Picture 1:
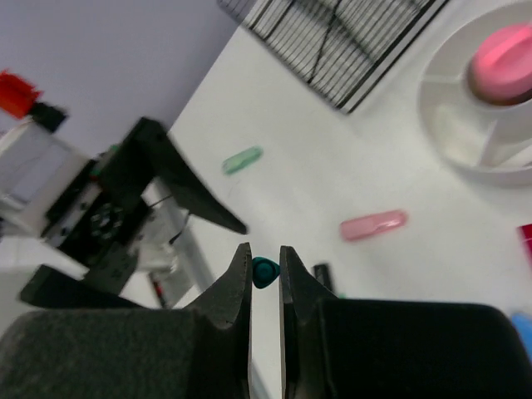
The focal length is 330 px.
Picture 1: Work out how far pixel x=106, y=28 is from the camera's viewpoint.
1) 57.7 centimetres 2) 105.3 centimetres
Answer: 1)
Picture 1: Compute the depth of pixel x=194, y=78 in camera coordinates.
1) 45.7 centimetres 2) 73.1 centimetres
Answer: 2)
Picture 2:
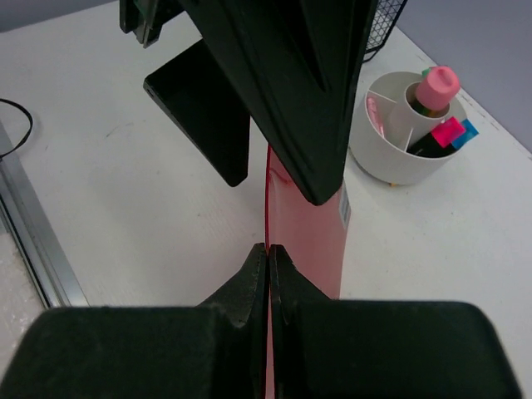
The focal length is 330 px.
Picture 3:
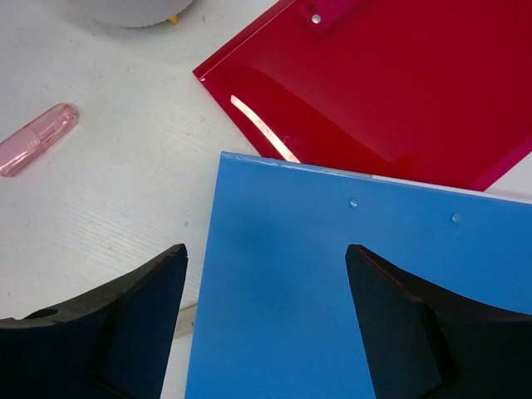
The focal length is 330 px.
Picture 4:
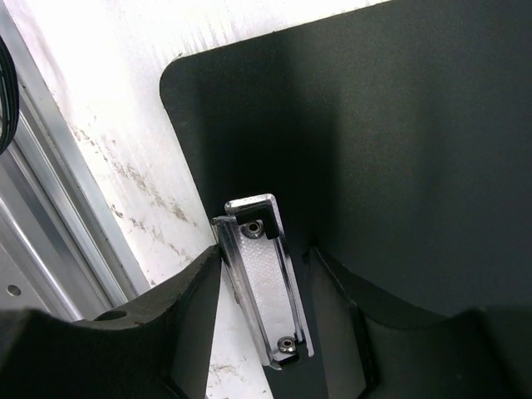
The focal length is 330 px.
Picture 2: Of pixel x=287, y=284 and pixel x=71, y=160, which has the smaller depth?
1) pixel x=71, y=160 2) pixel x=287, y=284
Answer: 2)
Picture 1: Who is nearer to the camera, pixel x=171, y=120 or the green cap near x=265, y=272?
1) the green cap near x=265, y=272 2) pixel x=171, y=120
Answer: 1)
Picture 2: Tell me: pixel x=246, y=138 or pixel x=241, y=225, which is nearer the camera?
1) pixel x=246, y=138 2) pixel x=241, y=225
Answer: 1)
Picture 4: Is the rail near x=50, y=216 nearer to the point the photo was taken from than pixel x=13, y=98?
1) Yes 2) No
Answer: 2)
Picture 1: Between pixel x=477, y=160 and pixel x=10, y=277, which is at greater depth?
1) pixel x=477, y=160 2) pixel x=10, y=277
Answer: 2)
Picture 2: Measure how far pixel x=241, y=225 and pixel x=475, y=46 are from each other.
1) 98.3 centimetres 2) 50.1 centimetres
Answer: 2)
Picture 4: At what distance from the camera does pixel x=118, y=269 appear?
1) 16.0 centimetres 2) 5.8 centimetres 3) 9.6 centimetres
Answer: 1)
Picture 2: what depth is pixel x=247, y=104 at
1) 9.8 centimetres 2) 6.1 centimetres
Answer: 1)
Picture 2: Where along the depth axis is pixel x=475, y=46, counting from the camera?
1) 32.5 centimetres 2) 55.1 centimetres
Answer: 2)
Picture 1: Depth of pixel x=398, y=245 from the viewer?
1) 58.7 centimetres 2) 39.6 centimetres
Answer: 2)
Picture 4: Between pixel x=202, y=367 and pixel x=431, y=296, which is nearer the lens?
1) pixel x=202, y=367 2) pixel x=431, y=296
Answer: 1)
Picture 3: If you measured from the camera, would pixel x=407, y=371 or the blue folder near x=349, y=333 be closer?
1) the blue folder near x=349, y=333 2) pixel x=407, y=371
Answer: 2)
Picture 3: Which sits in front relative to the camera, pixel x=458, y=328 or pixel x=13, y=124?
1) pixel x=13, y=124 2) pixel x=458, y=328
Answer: 2)
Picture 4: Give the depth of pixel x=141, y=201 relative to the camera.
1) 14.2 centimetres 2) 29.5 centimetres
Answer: 1)
